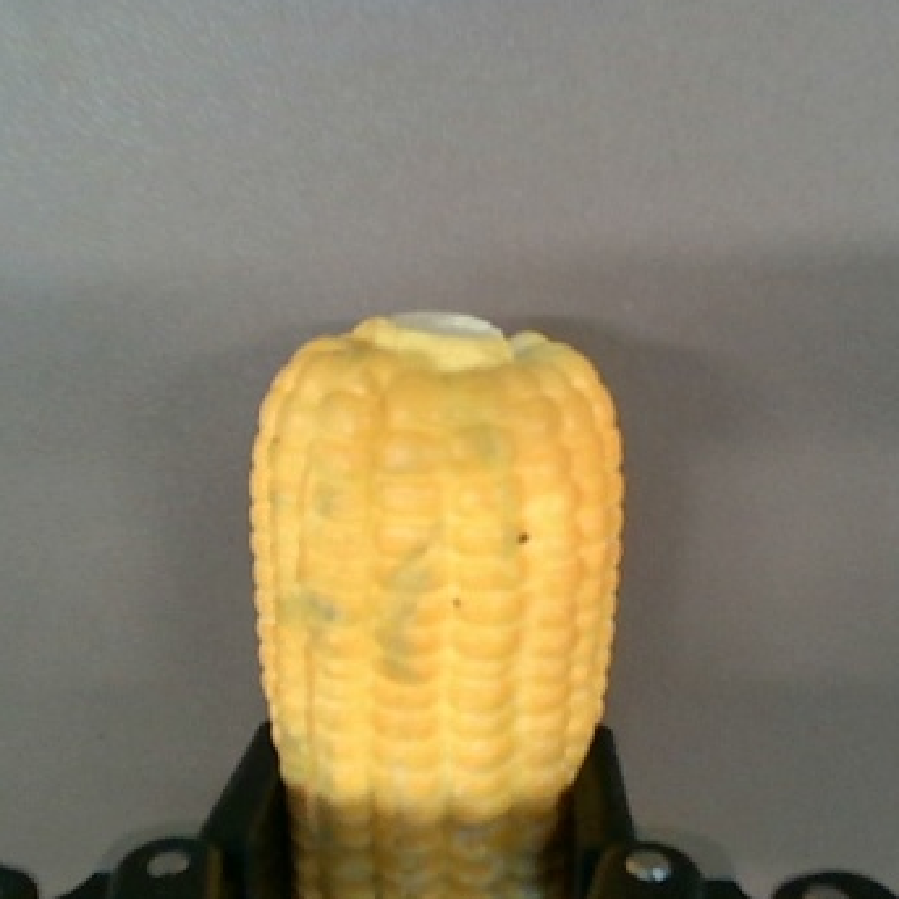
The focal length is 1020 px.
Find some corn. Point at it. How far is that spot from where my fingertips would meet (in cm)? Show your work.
Where the fingertips would meet: pixel (440, 784), depth ≈ 16.4 cm
Corn: pixel (433, 465), depth ≈ 12.2 cm
Ahead = object depth - fingertip depth = 12.2 - 16.4 = -4.2 cm
Right of the fingertips ≈ 0.2 cm
Down from the fingertips ≈ -5.4 cm
Distance = sqrt(ahead^2 + right^2 + down^2) = sqrt((-4.2)^2 + 0.2^2 + (-5.4)^2) = 6.8 cm
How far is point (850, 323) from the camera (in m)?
0.16
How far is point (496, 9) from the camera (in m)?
0.15
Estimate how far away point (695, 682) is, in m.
0.17
